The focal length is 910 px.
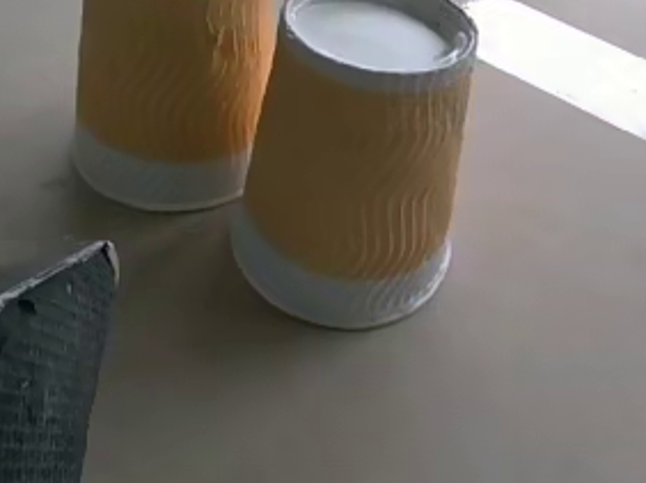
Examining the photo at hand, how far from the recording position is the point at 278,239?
0.262 meters

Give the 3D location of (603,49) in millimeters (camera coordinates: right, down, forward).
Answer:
(124, -85, 386)

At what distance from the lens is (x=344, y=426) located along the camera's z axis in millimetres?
245

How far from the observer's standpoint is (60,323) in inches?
3.51

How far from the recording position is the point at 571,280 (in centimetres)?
28.9

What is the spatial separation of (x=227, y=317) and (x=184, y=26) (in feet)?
0.282

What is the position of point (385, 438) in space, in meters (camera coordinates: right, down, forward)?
(0.017, 0.052, 0.244)

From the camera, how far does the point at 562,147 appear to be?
33.6 centimetres

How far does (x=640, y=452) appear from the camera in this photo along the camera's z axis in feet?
0.805

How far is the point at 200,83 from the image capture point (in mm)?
271

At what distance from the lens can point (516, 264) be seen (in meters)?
0.292

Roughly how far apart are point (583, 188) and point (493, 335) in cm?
8.0

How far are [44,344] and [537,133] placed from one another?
28.3cm

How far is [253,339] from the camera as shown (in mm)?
264

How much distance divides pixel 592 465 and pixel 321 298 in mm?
87

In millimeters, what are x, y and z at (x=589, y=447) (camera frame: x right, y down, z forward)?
(72, 56, 246)

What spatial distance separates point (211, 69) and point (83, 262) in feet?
0.593
